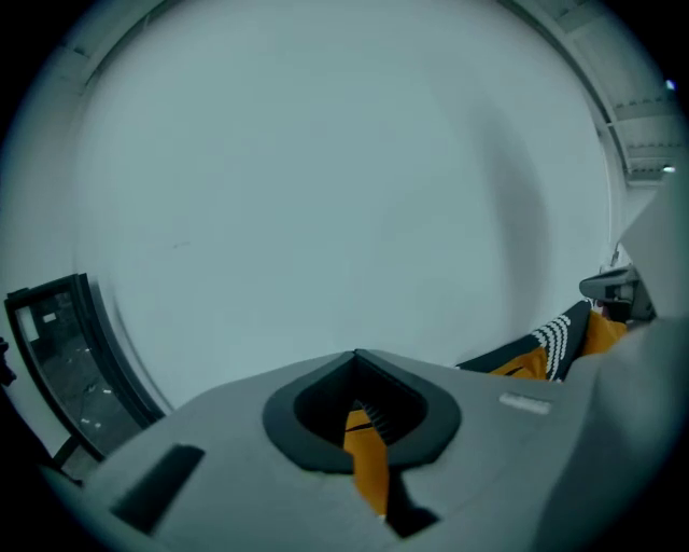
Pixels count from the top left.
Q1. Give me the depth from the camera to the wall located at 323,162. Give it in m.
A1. 0.244

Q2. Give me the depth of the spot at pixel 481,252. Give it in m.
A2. 0.298

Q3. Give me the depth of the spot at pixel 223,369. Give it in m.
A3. 0.330

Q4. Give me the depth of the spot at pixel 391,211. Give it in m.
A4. 0.271

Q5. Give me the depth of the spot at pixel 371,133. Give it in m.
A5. 0.235

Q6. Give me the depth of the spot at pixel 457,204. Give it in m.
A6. 0.272

